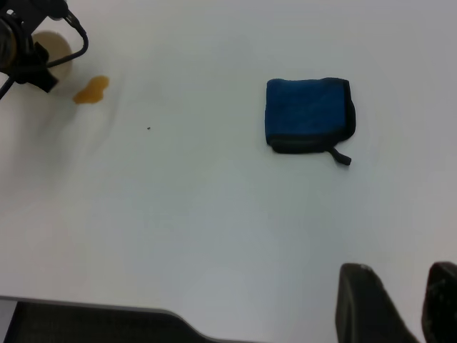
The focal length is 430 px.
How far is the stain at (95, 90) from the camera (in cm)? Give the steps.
True size ~ 5.5 cm
Edge pixels: (83, 103), (108, 78)
Size in pixels = sqrt((108 - 83)**2 + (103 - 78)**2) = 35 px
Depth = focal length * true size / size in pixels = 430 * 5.5 / 35 = 67.6 cm
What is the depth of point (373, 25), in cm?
67.7
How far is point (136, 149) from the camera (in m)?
0.578
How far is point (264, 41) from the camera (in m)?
0.672
